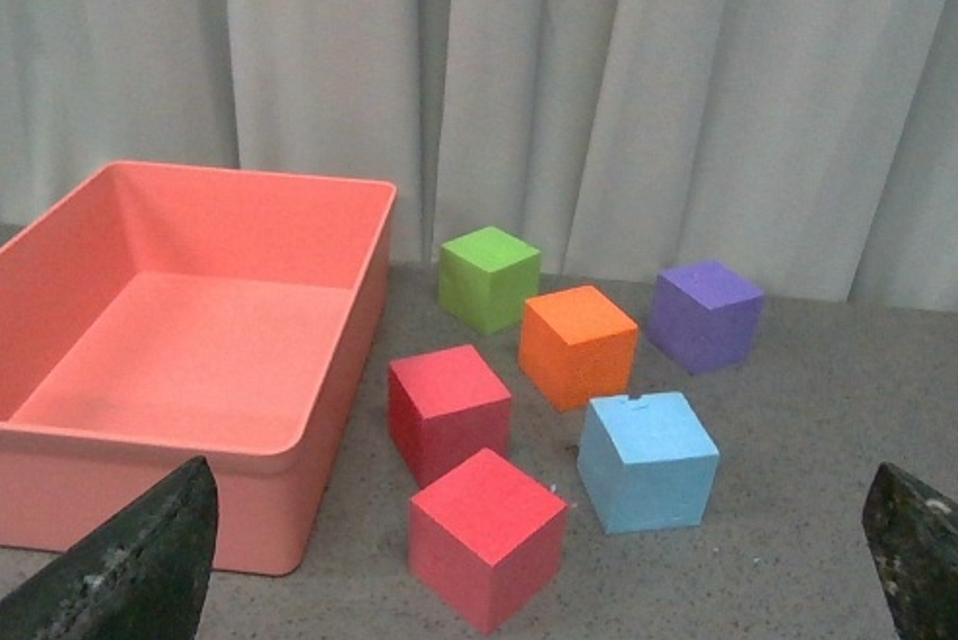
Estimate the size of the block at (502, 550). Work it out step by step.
True size ≈ 8.4 cm
Edges: (429, 486), (543, 586)
Size in the image = √((543 - 429)² + (586 - 486)²) = 152 px
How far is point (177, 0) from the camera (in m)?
0.64
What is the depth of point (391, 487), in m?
0.49
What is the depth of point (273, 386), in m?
0.57
